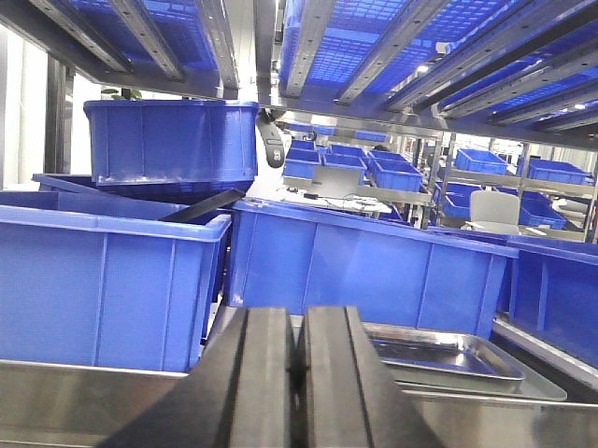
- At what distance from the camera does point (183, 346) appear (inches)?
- approx. 19.8 in
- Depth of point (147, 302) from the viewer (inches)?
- approx. 19.3 in
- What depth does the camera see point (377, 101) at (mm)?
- approx. 1287 mm
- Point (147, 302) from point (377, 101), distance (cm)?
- approx. 97.6 cm
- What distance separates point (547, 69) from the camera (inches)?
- approx. 33.3 in
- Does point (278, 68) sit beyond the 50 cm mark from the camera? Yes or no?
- yes
